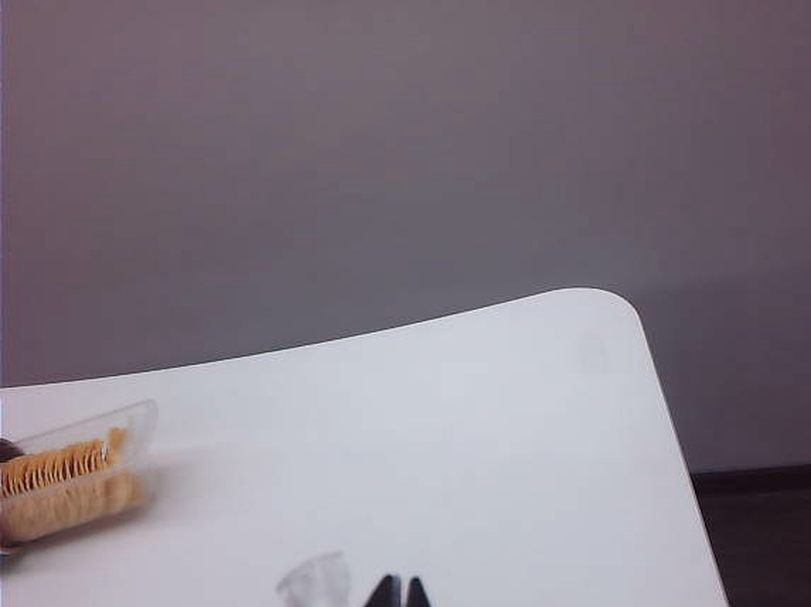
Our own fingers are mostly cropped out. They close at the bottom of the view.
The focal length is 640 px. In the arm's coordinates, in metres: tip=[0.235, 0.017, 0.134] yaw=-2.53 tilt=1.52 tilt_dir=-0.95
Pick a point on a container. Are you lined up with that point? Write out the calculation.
Container: at (78, 474)
Where the gripper would land, going straight down: below the image
Offset right in the image ≈ -0.244 m
Offset up in the image ≈ 0.196 m
Image right, in the arm's axes = (cos(yaw), sin(yaw)) = (cos(-2.53), sin(-2.53)) = (-0.819, -0.574)
Image up, in the arm's axes = (-sin(yaw), cos(yaw)) = (0.574, -0.819)
Move = offset right × image right + offset up × image up = -0.244 × (-0.819, -0.574) + 0.196 × (0.574, -0.819) = (0.312, -0.020) m
Goal = tip + move = (0.235, 0.017) + (0.312, -0.020) = (0.547, -0.003) m
Length of the move = √(0.312² + (-0.020)²) = 0.313 m
Lined up (within 0.02 m)? 0.313 ≥ 0.02, so no
